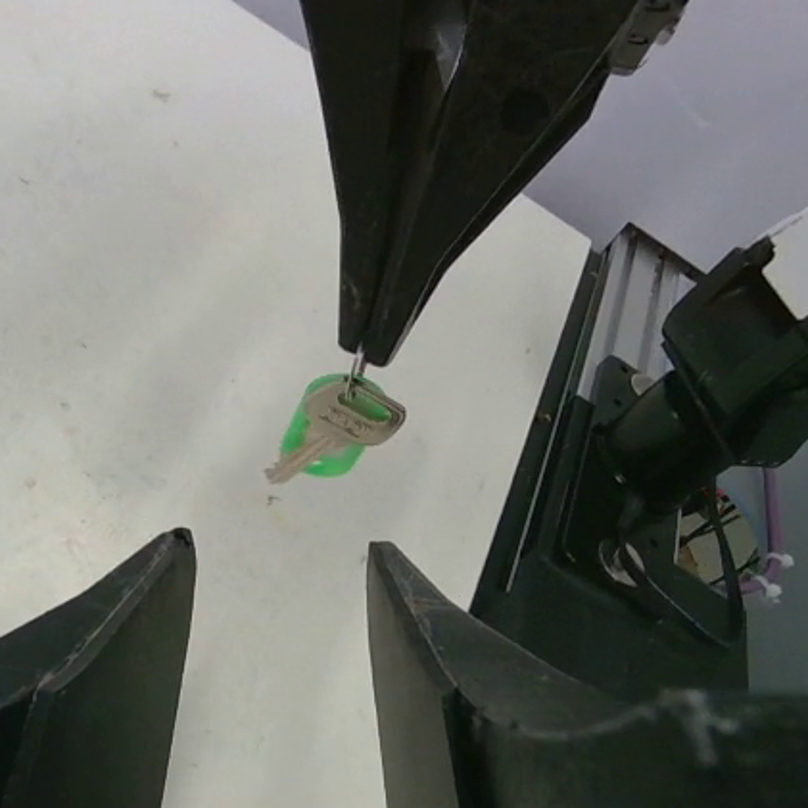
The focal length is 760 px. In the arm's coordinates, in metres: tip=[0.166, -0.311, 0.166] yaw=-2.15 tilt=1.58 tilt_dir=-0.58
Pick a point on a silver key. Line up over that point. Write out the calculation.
Silver key: at (336, 425)
Going straight down, the gripper lands at: (118, 774)
Error right in the picture ≈ 0.019 m
Error up in the picture ≈ 0.052 m
Picture right, in the arm's axes = (cos(yaw), sin(yaw)) = (cos(-2.15), sin(-2.15)) = (-0.547, -0.837)
Picture up, in the arm's axes = (-sin(yaw), cos(yaw)) = (0.837, -0.547)
Move = error right × picture right + error up × picture up = 0.019 × (-0.547, -0.837) + 0.052 × (0.837, -0.547) = (0.033, -0.044) m
New position = tip + move = (0.166, -0.311) + (0.033, -0.044) = (0.199, -0.355) m
Length of the move = √(0.033² + (-0.044)²) = 0.055 m
Already lined up (within 0.02 m)? 0.055 ≥ 0.02, so no
